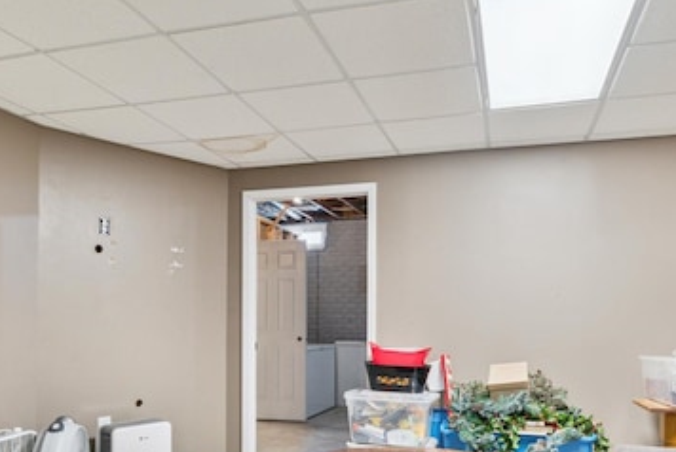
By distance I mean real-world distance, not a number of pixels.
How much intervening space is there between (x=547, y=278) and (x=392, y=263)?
115 cm

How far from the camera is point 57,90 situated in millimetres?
3147

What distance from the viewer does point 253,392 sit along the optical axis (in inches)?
177

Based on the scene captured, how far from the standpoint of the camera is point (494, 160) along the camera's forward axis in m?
4.12

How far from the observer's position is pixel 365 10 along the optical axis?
91.4 inches

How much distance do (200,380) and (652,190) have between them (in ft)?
12.0

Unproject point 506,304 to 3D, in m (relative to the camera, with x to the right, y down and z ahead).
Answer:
(1.24, 0.59, 3.95)

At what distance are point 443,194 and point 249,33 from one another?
2.16m

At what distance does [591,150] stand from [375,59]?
202 centimetres

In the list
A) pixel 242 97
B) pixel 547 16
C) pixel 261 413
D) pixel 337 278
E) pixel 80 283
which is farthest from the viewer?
pixel 337 278

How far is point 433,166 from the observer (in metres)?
4.26

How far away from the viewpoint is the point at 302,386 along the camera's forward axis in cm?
626

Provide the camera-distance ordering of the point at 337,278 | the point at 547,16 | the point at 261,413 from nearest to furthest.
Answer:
the point at 547,16 → the point at 261,413 → the point at 337,278

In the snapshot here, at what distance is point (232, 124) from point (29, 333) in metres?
1.86

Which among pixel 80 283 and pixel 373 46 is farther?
pixel 80 283

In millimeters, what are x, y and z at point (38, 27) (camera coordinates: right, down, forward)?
(-1272, -827, 2508)

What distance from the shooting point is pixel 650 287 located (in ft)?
12.1

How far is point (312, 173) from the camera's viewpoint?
4.57 m

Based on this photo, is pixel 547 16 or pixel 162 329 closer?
pixel 547 16

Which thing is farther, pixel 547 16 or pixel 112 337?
pixel 112 337

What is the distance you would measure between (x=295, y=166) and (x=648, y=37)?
2757mm

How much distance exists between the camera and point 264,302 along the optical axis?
6.59 m

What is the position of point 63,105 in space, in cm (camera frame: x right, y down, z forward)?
(-160, -68, 337)
